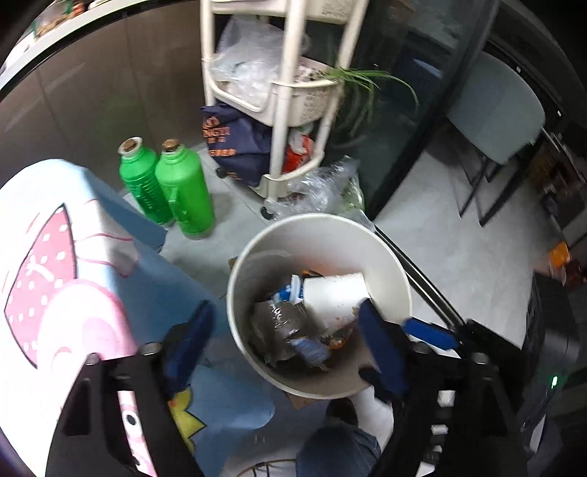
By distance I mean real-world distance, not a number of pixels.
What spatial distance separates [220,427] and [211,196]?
2.716ft

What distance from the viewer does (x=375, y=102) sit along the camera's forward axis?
1.548ft

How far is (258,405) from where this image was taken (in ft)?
0.634

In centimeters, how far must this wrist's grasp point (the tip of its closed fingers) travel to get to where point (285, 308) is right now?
16.1

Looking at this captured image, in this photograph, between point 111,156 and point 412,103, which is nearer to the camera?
point 412,103

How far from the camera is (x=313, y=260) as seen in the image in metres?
0.324

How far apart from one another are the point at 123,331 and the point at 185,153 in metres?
0.504

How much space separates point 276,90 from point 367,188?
0.440 metres

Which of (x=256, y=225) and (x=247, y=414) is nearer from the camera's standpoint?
(x=247, y=414)

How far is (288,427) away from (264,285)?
0.496m

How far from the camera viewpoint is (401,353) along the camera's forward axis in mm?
70

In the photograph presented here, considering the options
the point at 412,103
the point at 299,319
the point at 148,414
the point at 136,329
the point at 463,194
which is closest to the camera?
the point at 148,414

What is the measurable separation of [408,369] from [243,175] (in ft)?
2.208

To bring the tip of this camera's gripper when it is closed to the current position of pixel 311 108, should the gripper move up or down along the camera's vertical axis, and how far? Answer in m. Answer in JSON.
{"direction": "up", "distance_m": 0.371}

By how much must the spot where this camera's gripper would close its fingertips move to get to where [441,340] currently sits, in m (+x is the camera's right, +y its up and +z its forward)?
(0.140, -0.050, 0.026)

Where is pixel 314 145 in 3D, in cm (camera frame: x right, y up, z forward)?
(9.2, 34.1, 70.2)

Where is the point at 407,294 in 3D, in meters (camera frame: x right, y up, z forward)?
(0.136, -0.054, 0.225)

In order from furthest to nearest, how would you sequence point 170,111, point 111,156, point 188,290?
point 170,111, point 111,156, point 188,290

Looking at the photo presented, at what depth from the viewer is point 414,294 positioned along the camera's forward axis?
0.762 meters

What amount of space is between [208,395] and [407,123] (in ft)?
2.057

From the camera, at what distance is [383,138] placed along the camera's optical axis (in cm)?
52.8

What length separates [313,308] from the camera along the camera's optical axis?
0.287m

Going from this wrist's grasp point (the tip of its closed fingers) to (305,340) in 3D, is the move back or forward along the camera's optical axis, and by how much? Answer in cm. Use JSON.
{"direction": "forward", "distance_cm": 12.0}

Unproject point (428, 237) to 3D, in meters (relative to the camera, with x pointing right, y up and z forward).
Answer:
(0.648, 0.040, 0.888)

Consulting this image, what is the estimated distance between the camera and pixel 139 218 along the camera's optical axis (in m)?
0.285

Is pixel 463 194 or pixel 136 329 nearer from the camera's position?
pixel 136 329

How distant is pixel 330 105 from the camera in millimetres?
518
